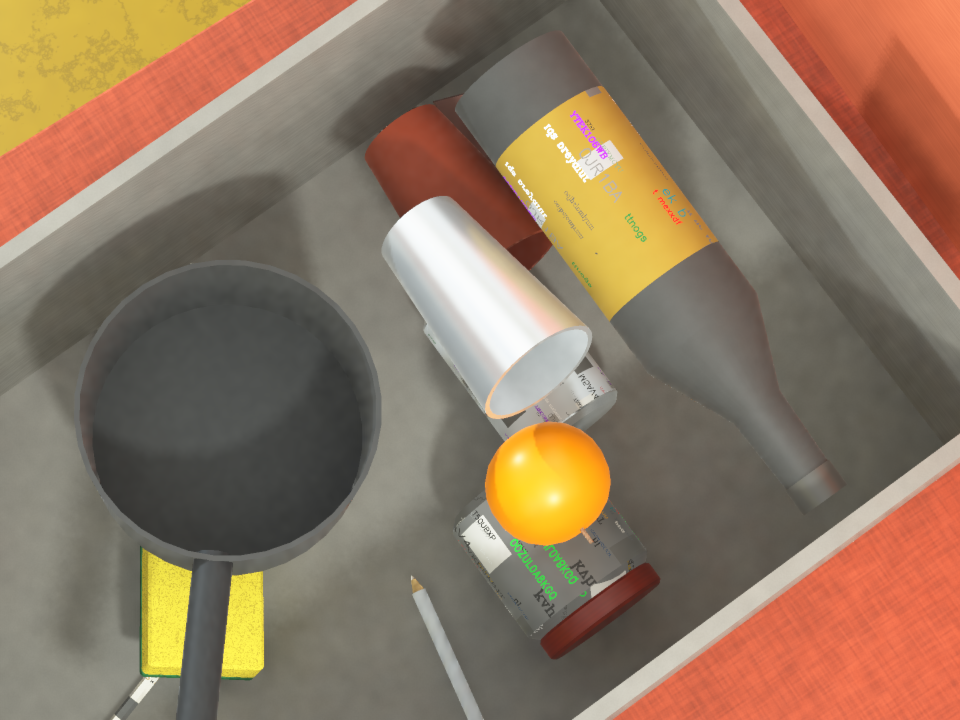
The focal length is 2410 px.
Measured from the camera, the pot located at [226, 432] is 1.42 m away.
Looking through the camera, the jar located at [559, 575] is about 1.41 m away.
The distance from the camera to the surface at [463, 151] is 1.42 m.
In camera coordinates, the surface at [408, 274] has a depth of 1.35 m.
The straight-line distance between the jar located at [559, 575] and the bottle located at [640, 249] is 0.21 m.
